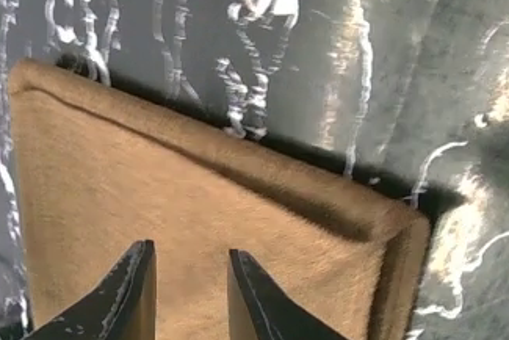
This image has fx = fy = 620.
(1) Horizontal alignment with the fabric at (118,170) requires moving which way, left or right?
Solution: Left.
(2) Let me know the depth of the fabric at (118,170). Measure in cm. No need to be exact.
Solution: 28 centimeters.
